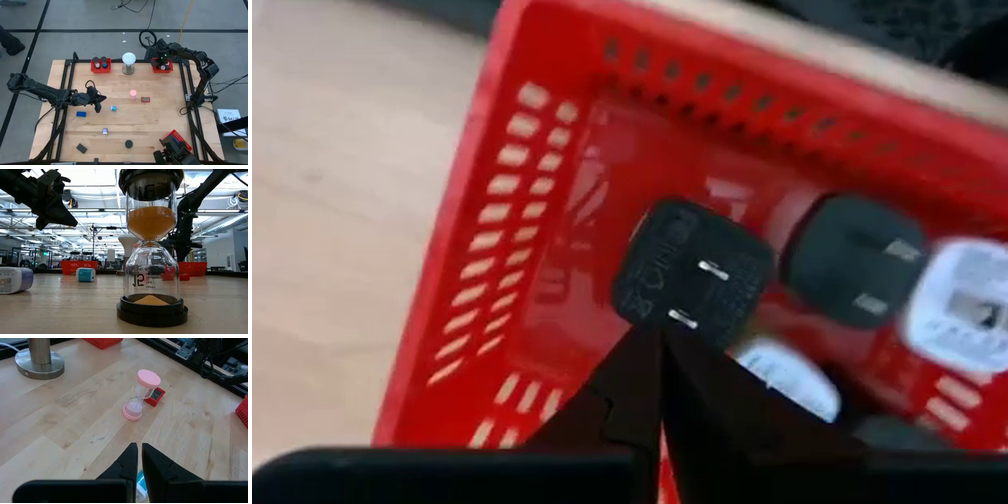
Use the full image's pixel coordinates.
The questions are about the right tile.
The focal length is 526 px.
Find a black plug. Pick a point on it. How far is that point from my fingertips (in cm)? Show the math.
Where the fingertips would meet: at (656, 339), depth ≈ 10.9 cm
Black plug: at (692, 271), depth ≈ 13.3 cm
Forward = object depth − fingertip depth = 13.3 − 10.9 = 2.4 cm
Right of the fingertips ≈ 1.2 cm
Down from the fingertips ≈ -1.3 cm
Straight-line distance = √(forward² + right² + down²) = √(2.4² + 1.2² + (-1.3)²) = 3.0 cm
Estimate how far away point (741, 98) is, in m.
0.118
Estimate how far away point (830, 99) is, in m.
0.100
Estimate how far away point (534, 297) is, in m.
0.164
